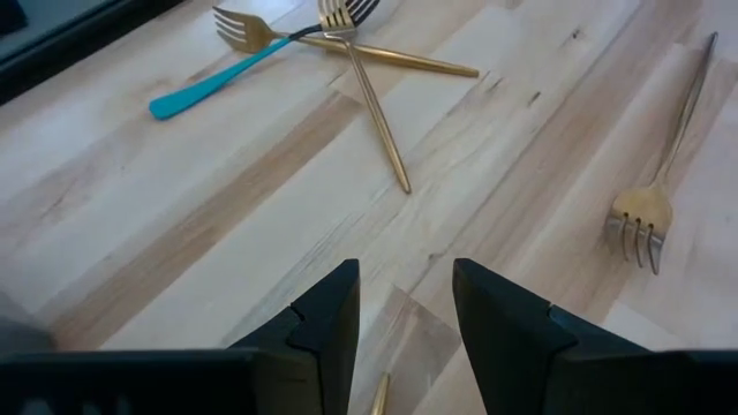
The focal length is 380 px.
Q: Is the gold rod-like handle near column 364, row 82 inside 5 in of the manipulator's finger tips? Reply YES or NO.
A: NO
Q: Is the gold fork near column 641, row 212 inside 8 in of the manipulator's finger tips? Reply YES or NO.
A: YES
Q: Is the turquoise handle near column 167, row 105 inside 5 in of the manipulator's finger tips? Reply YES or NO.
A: NO
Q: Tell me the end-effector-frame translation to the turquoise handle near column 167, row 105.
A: left 6.2 in / up 1.4 in / forward 7.0 in
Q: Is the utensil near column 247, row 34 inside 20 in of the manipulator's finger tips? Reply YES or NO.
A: YES
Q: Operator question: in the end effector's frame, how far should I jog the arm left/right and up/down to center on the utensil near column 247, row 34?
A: left 4.2 in / up 3.4 in
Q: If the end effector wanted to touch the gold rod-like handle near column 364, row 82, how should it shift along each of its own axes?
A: left 0.6 in / up 2.0 in / forward 6.9 in
